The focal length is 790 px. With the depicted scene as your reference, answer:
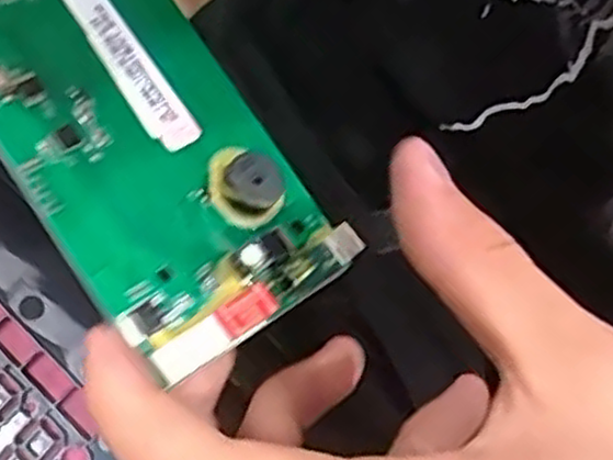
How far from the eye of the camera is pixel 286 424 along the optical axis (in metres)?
0.175

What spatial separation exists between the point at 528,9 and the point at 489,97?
0.042 metres

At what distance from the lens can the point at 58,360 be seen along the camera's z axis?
0.233 meters

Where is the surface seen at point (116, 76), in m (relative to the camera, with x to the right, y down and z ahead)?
(-0.045, -0.036, 0.180)

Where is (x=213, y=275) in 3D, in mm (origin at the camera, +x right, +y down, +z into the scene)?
(-21, 10, 172)

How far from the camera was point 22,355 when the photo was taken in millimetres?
231

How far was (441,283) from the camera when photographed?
0.527 feet

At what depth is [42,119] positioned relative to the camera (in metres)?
0.166

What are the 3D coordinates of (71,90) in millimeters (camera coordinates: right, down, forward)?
(-53, -31, 172)

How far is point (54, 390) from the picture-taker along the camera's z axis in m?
0.230

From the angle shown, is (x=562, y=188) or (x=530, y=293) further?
(x=562, y=188)

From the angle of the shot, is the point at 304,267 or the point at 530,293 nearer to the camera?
the point at 530,293

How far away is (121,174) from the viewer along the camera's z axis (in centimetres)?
17.2

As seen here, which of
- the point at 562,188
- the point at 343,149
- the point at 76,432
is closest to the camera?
the point at 76,432

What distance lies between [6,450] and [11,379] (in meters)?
0.021

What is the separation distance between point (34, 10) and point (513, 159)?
25.4 centimetres

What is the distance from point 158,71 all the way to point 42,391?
0.107 metres

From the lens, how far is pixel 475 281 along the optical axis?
0.521ft

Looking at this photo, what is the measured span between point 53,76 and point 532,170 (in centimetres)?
25.7

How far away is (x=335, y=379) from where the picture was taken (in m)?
0.183

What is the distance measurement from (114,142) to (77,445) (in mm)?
102

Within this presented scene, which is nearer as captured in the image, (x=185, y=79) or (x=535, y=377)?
(x=535, y=377)

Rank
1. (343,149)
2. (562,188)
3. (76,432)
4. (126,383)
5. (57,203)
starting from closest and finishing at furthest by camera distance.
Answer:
1. (126,383)
2. (57,203)
3. (76,432)
4. (562,188)
5. (343,149)
